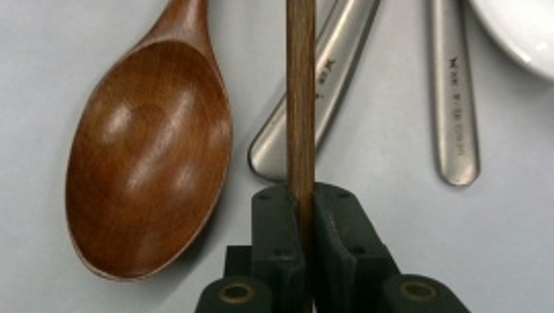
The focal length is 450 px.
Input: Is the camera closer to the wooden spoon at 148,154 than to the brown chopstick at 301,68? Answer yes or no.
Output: no
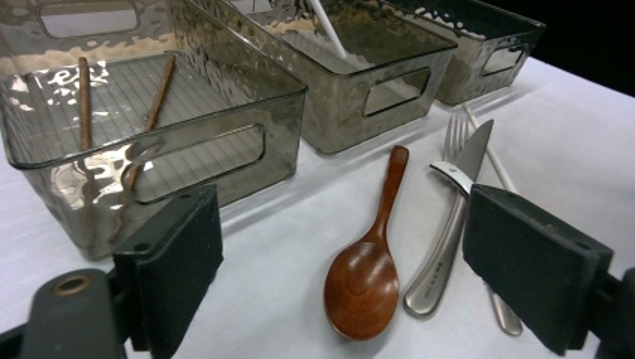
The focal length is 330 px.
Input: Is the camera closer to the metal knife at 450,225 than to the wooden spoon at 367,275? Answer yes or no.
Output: no
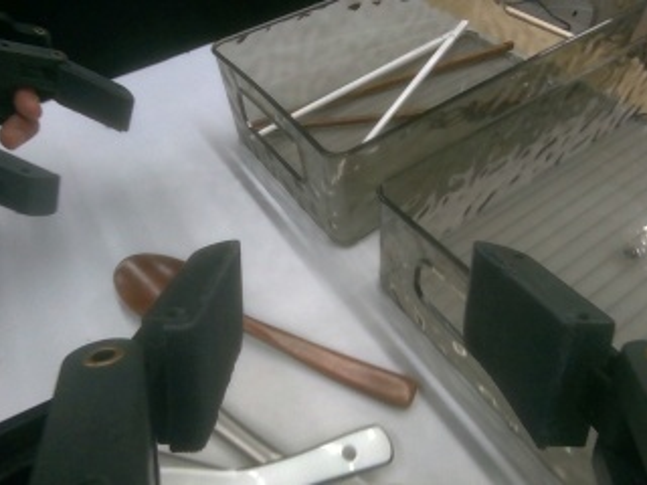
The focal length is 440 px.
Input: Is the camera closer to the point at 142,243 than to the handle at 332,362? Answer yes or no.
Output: no
